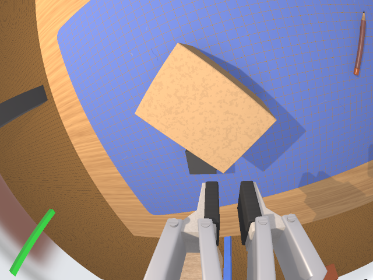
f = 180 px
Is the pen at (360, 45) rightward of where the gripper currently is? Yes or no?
yes
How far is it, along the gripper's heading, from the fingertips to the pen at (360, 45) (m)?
0.129 metres
